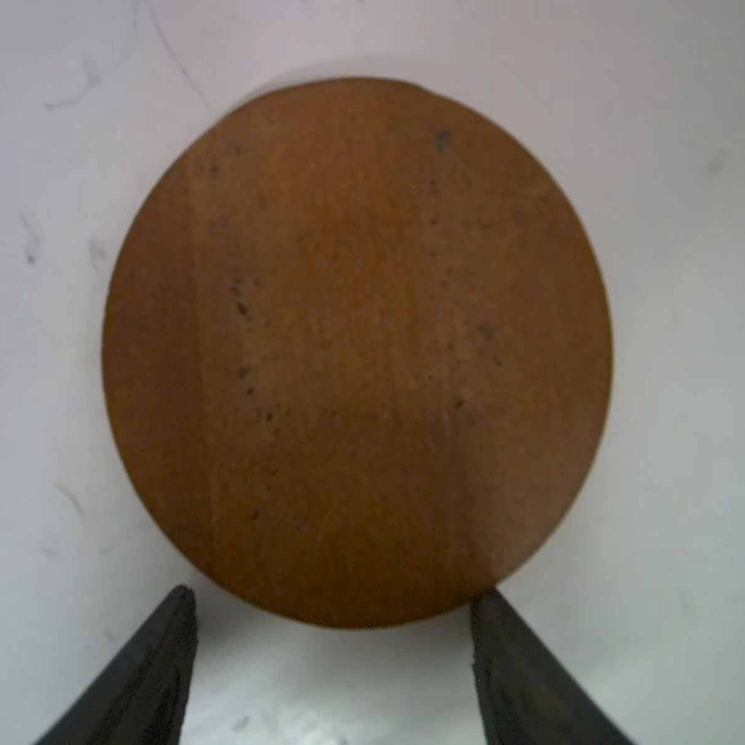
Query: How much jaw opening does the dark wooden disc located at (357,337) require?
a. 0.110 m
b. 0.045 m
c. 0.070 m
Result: a
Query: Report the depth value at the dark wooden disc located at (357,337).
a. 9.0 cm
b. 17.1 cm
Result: a
